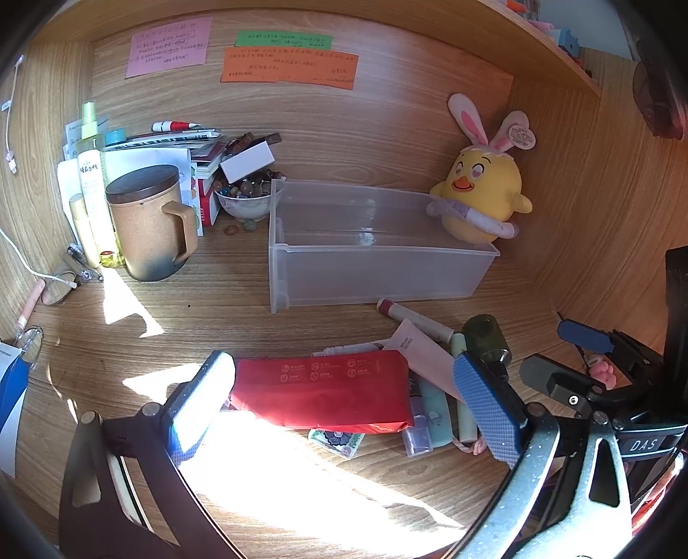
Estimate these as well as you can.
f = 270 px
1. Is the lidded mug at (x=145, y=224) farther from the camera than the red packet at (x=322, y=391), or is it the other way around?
The lidded mug
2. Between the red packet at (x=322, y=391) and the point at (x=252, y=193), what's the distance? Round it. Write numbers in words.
Eleven inches
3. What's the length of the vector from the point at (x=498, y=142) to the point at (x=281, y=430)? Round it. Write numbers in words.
Twenty inches
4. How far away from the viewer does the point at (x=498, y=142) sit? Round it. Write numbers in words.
Fourteen inches
